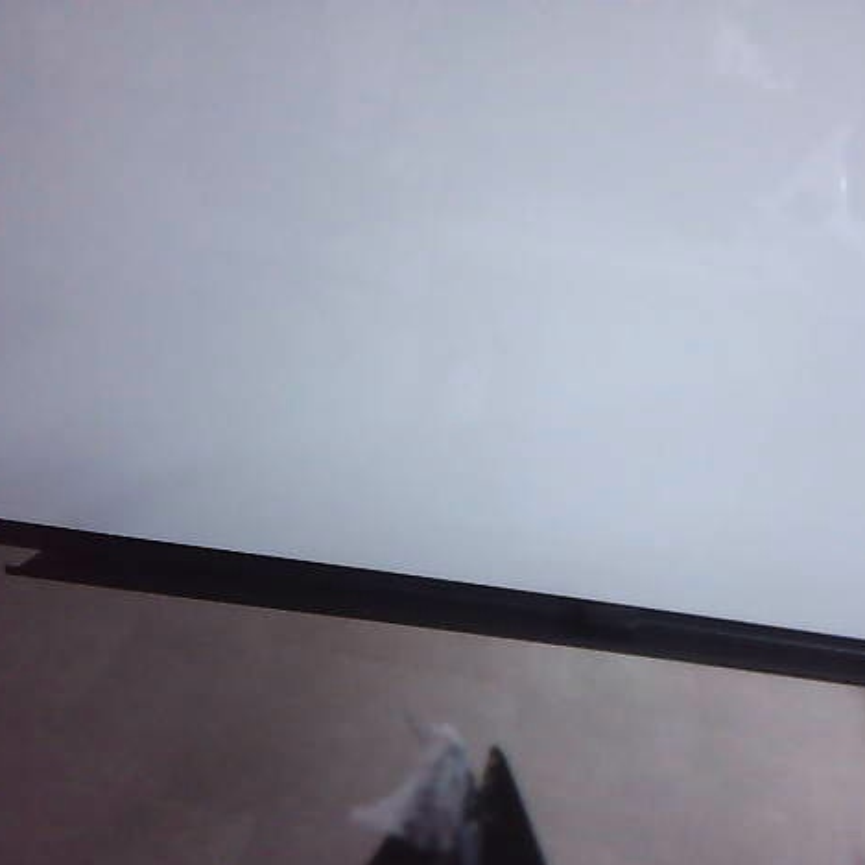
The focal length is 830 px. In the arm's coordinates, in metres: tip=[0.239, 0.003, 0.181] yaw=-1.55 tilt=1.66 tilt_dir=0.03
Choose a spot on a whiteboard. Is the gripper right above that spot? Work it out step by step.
Whiteboard: at (537, 277)
Spot straight below the gripper: below the image
Offset right in the image ≈ 0.003 m
Offset up in the image ≈ 0.326 m
Image right, in the arm's axes = (cos(yaw), sin(yaw)) = (cos(-1.55), sin(-1.55)) = (0.021, -1.000)
Image up, in the arm's axes = (-sin(yaw), cos(yaw)) = (1.000, 0.021)
Move = offset right * image right + offset up * image up = 0.003 * (0.021, -1.000) + 0.326 * (1.000, 0.021) = (0.326, 0.004) m
Target = tip + move = (0.239, 0.003) + (0.326, 0.004) = (0.565, 0.007) m
Distance to move = sqrt(0.326^2 + 0.004^2) = 0.326 m
Lined up (within 0.02 m)? 0.326 >= 0.02, so no
